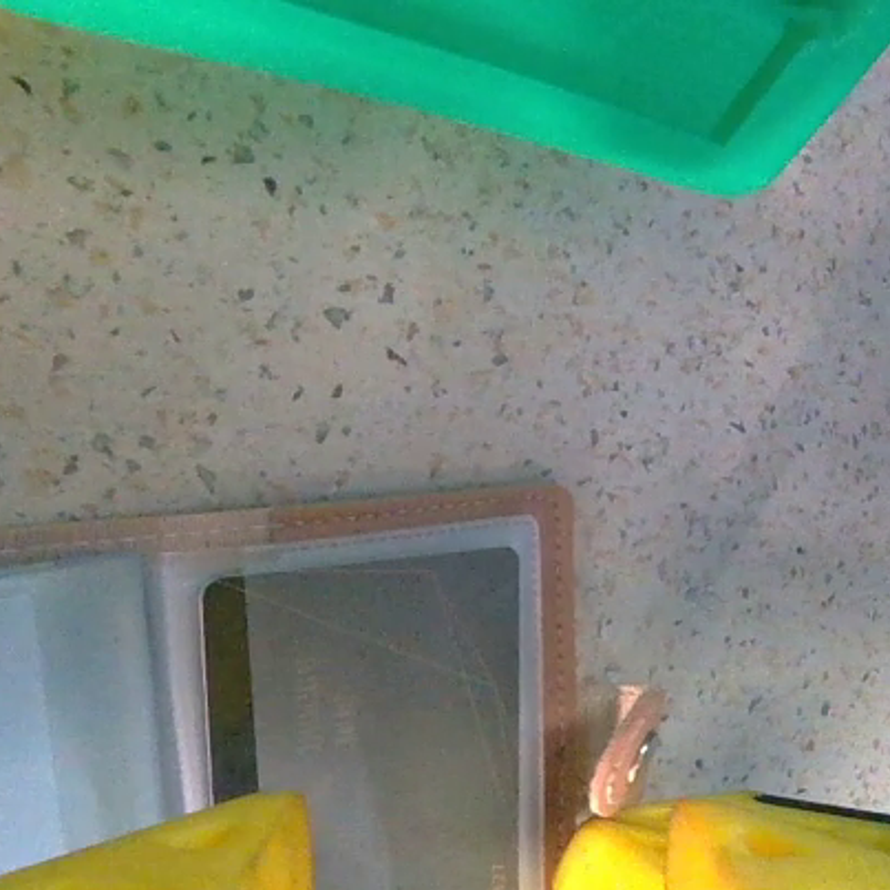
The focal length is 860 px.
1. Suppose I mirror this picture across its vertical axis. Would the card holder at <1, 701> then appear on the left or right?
right
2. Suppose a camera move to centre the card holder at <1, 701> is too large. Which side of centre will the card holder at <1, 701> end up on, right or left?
right
